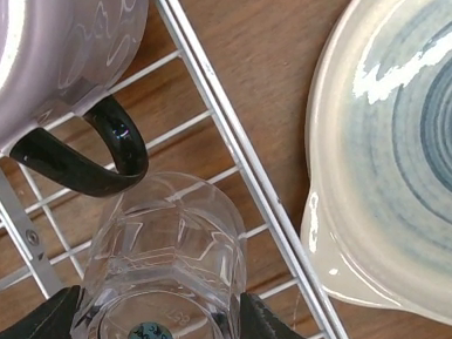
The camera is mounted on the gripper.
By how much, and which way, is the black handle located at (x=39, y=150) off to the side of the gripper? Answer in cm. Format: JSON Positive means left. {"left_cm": 3.2}
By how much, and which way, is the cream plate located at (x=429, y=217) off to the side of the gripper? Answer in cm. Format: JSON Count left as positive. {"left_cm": -12.4}
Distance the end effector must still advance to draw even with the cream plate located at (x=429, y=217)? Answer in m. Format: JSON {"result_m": 0.063}
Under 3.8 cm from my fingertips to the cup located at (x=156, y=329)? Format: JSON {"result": true}
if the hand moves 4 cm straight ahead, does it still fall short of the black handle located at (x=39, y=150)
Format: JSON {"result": false}
